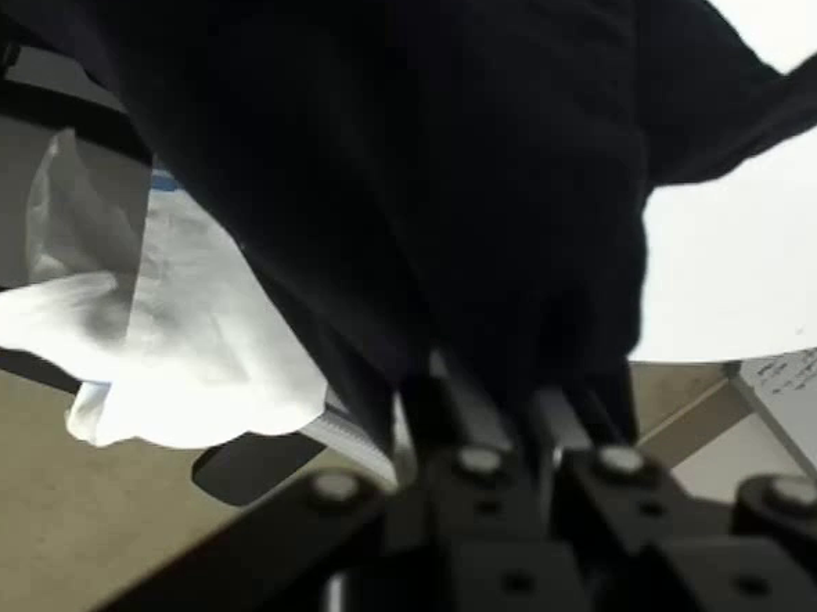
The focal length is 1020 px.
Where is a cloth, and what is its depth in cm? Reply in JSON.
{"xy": [151, 317], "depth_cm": 52.5}
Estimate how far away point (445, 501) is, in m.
0.122
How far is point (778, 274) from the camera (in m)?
0.905
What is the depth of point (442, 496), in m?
0.123
